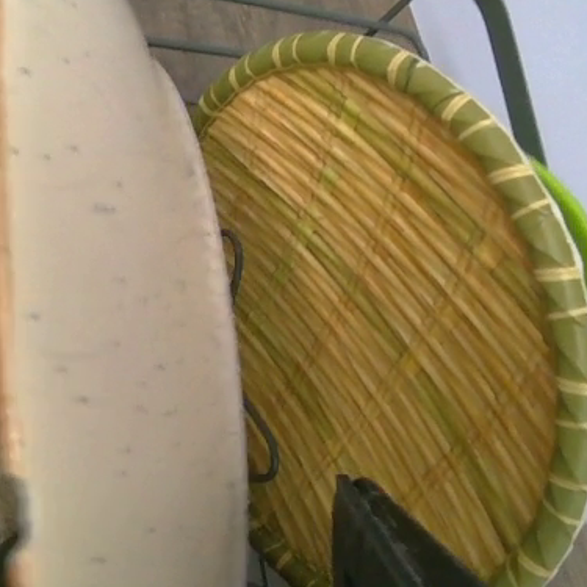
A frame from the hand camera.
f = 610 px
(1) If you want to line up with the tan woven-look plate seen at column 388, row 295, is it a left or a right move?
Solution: right
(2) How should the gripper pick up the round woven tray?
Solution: Pinch it gently by its rim
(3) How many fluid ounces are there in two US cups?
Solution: Two US cups hold 16 US fluid ounces.
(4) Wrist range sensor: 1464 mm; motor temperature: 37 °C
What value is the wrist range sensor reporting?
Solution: The wrist range sensor reports 1464 mm.
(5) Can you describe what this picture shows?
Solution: A round woven tray with a green rim stands among dark metal wires, next to a large pale speckled object on the left.
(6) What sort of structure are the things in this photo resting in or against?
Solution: A dark metal wire rack
